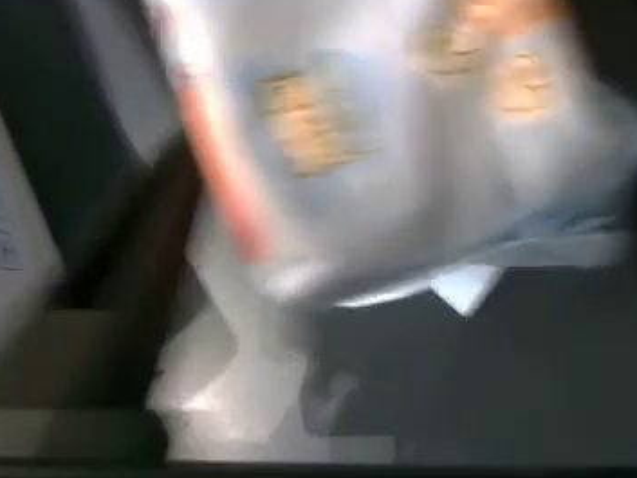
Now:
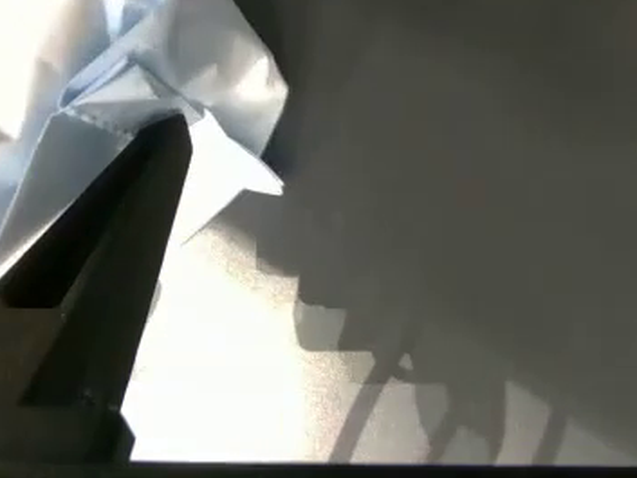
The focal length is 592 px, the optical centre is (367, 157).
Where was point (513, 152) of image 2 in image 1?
[621, 370]
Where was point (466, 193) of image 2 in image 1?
[561, 391]
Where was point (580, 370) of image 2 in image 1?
out of view
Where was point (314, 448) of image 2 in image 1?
out of view
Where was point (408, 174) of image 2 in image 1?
[513, 347]
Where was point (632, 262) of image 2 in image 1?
out of view
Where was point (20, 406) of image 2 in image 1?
on the gripper
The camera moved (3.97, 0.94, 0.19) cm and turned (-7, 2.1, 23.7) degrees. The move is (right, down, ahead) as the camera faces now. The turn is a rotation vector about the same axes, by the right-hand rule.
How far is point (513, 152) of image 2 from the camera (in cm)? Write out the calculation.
Match in image 1: (621, 370)
Lens distortion: small
Corrected for the turn = (621, 370) rotated by (7, -2.1, -23.7) degrees = (637, 181)
Shift in x = 637 - 513 = 124 px
Pixels from centre = 637 - 367 = 270 px
Depth = (focal length × move right - pixels from centre × move ahead) / shift = (592 × 3.97 - 270 × 0.19) / 124 = (2350.24 - 51.3) / 124 = 2298.94 / 124 = 18.5 cm
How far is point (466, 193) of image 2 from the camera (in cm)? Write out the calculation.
Match in image 1: (561, 391)
Lens distortion: small
Corrected for the turn = (561, 391) rotated by (7, -2.1, -23.7) degrees = (592, 223)
Shift in x = 592 - 466 = 126 px
Pixels from centre = 592 - 367 = 225 px
Depth = (focal length × move right - pixels from centre × move ahead) / shift = (592 × 3.97 - 225 × 0.19) / 126 = (2350.24 - 42.75) / 126 = 2307.49 / 126 = 18.3 cm
